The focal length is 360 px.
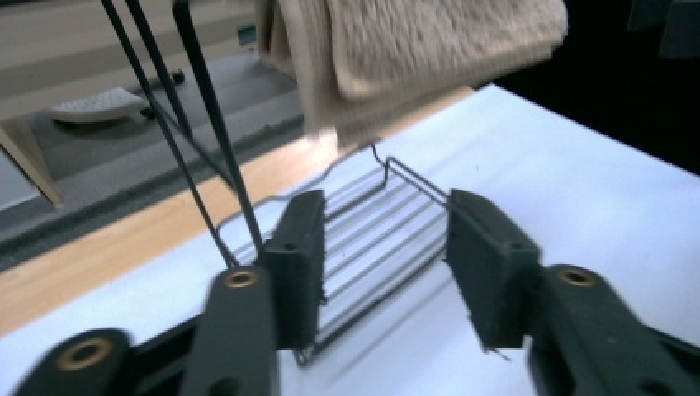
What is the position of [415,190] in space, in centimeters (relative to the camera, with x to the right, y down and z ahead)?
(7.6, -0.9, 42.4)

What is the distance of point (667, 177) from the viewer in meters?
0.44

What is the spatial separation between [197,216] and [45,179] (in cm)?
114.9

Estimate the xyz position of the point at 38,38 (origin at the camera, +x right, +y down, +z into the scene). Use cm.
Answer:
(-86.4, -44.2, 98.7)

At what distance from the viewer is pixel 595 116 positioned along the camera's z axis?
3.604 ft

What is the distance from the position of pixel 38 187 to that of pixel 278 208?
3.964ft

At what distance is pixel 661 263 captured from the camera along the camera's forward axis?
0.35 m

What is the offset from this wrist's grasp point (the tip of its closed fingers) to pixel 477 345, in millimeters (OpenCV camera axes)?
(95, 114, 179)

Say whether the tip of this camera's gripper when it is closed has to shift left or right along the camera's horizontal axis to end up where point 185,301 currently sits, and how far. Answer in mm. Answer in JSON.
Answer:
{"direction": "left", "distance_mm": 157}

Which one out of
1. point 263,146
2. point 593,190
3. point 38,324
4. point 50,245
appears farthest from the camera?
point 263,146

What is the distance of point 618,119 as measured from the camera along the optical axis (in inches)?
41.14

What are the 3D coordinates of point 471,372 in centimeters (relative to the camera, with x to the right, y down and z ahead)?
(9.4, 13.6, 27.8)

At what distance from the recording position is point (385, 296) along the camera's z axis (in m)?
0.32

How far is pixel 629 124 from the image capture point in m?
1.02

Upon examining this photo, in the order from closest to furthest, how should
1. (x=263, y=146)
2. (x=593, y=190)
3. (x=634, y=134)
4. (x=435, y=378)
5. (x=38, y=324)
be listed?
(x=435, y=378)
(x=38, y=324)
(x=593, y=190)
(x=634, y=134)
(x=263, y=146)

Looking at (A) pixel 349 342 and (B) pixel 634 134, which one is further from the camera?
(B) pixel 634 134

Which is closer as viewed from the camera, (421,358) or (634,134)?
(421,358)

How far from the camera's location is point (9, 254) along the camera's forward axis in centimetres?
109.0

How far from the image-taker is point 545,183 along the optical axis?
43.3cm

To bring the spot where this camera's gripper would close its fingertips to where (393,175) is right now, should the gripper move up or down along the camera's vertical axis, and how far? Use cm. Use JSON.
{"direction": "up", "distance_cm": 3.5}

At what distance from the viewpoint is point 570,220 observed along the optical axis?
1.287 ft

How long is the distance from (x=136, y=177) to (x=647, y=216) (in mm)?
1480

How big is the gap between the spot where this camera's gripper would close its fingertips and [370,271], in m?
0.24

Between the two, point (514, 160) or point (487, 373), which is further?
point (514, 160)

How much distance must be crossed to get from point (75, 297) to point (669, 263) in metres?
0.58

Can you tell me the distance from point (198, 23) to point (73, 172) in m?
0.74

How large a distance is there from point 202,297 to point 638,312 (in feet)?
1.27
